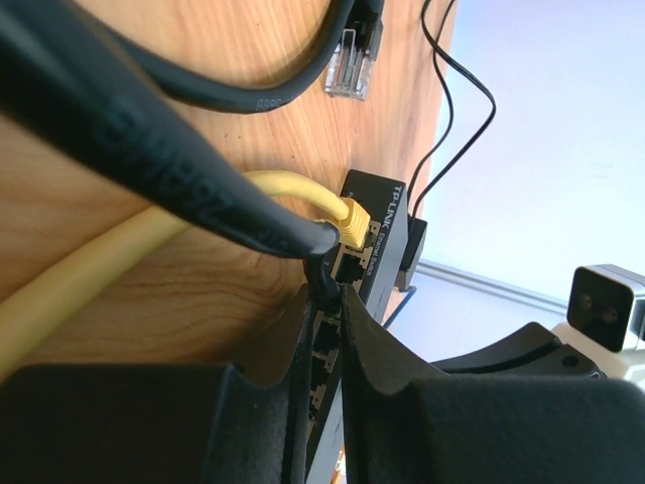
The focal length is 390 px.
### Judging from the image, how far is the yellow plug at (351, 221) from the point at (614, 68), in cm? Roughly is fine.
38

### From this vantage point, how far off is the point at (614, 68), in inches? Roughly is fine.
14

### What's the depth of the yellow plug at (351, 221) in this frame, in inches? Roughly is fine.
5

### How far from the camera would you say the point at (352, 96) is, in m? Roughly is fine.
0.12

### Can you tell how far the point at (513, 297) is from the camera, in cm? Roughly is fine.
92

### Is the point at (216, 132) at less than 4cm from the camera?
No.

